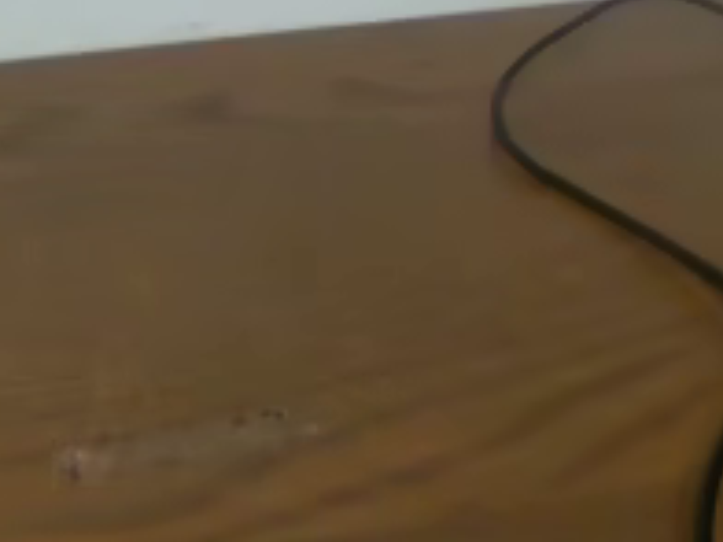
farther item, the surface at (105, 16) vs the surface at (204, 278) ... surface at (105, 16)
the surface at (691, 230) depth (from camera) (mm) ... 475
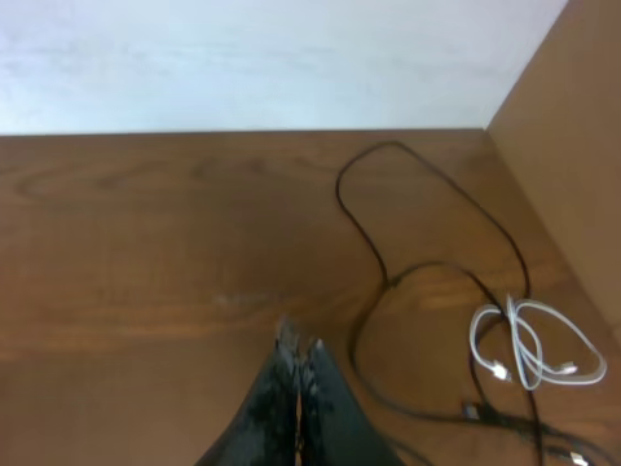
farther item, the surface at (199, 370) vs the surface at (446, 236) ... surface at (446, 236)
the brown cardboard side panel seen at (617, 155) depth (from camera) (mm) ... 580
